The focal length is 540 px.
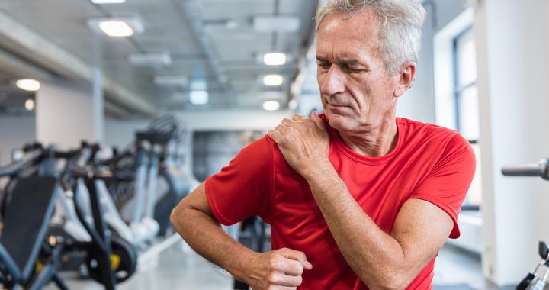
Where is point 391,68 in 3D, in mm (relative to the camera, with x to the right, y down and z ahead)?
(224, -146, 1039)

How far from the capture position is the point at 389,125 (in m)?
1.12

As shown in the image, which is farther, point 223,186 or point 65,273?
point 65,273

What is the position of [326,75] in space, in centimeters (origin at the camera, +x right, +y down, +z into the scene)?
(10, -13, 104)

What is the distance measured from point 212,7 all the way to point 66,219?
3319mm

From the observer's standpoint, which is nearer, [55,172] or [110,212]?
[55,172]

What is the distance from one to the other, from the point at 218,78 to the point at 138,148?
21.2 ft

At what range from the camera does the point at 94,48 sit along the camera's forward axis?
934 centimetres

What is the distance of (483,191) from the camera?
4121 millimetres

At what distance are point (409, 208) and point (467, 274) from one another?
381 cm

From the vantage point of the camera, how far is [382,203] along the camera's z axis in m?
1.05

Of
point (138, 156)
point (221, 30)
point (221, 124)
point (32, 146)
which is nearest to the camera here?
point (32, 146)

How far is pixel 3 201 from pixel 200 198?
10.1ft

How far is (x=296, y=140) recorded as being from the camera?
105cm

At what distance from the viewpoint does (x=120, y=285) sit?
4.48 m

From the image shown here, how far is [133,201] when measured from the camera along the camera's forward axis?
800 cm

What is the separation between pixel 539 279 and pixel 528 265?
3251 mm

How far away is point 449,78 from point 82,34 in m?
5.69

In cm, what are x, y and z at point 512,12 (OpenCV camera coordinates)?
(172, -95, 392)

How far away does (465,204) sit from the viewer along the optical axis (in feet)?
20.6

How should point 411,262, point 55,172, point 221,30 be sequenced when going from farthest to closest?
point 221,30 → point 55,172 → point 411,262

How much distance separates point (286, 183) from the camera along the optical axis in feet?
3.52

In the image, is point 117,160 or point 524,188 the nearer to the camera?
point 524,188
